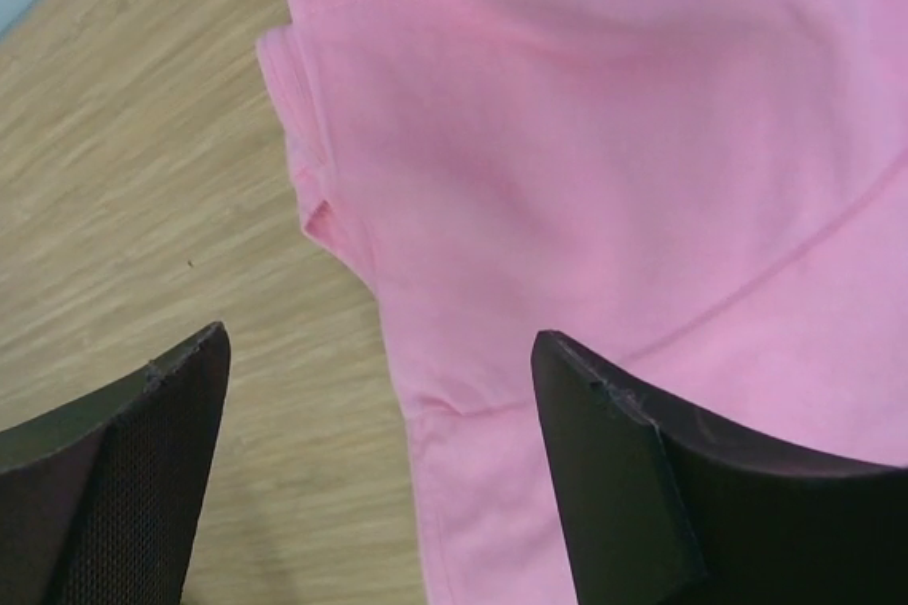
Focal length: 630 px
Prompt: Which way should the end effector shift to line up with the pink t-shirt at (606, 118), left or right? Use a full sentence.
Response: Relative to the gripper, the pink t-shirt at (606, 118) is on the right.

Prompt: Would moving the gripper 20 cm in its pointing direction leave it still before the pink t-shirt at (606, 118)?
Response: No

